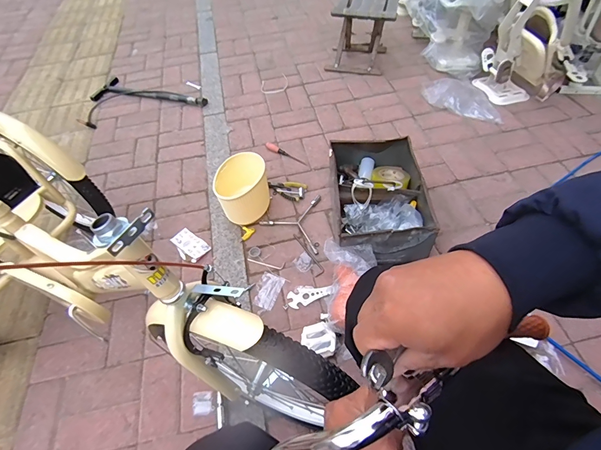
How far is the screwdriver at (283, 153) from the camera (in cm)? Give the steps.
Opposite edges: (265, 143), (307, 166)
True size across the view ≈ 19.4 cm
Size in the image = √((307 − 265)² + (166 − 143)²) = 48 px
Focal length ≈ 350 px
Distance from the camera = focal length × true size / size in the image = 350 × 19.4 / 48 = 141.5 cm
